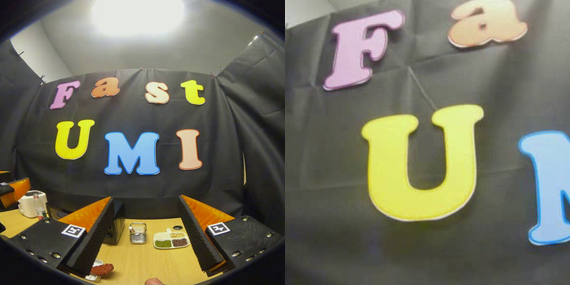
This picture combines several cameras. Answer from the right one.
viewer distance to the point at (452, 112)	0.868 metres
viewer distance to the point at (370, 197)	0.836 metres
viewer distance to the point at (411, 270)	0.733 metres
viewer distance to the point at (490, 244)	0.707 metres
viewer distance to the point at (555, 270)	0.634 metres
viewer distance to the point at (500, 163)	0.780 metres
